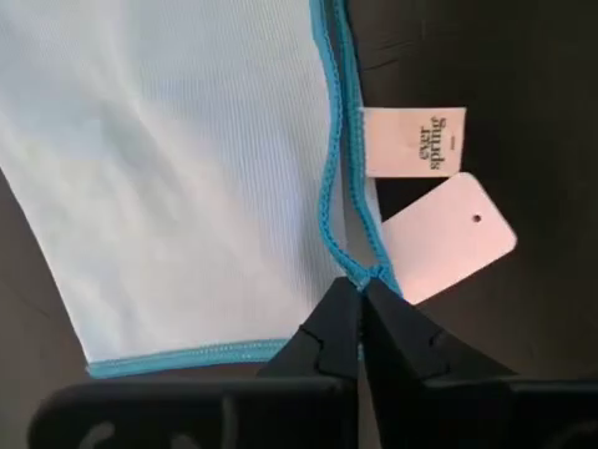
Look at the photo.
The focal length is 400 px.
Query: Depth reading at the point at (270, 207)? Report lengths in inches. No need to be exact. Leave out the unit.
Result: 6
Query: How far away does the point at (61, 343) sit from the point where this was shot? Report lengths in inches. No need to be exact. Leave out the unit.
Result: 9
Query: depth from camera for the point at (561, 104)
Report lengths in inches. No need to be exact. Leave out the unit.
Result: 5
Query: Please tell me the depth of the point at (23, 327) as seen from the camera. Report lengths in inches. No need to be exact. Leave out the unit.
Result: 9
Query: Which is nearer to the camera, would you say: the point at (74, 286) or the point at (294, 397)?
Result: point at (294, 397)
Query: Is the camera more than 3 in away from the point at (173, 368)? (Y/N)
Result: Y
